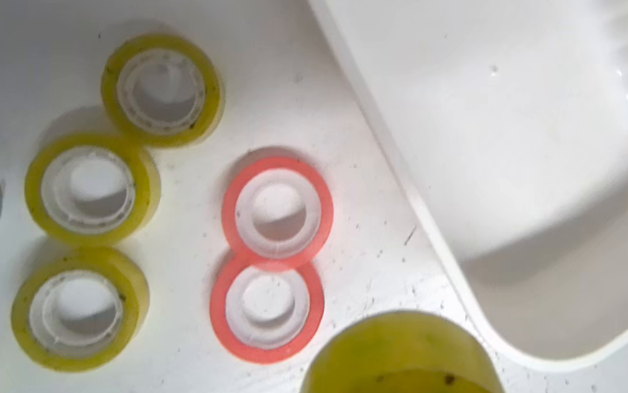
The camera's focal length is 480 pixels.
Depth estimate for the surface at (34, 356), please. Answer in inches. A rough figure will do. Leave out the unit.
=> 9
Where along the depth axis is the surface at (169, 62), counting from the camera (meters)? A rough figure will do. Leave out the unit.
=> 0.24
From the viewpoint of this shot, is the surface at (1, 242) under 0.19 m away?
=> No
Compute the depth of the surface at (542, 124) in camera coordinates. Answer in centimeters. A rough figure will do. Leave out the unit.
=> 25
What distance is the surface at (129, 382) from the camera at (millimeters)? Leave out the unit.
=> 259
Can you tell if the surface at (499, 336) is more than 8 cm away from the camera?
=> Yes
